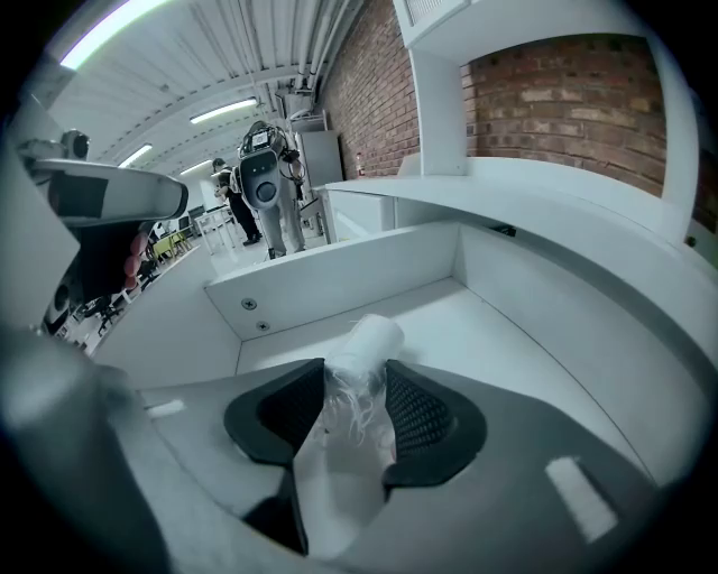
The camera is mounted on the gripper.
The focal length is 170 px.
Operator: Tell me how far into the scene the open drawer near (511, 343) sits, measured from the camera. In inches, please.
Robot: 5.0 in.
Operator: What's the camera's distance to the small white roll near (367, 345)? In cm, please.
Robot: 10.7 cm.
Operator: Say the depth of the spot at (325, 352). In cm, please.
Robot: 15.3 cm.
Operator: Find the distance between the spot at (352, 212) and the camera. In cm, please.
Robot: 29.7 cm.
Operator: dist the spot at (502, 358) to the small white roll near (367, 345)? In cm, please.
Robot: 12.7 cm.
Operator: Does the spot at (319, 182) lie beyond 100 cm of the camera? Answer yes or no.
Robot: Yes.
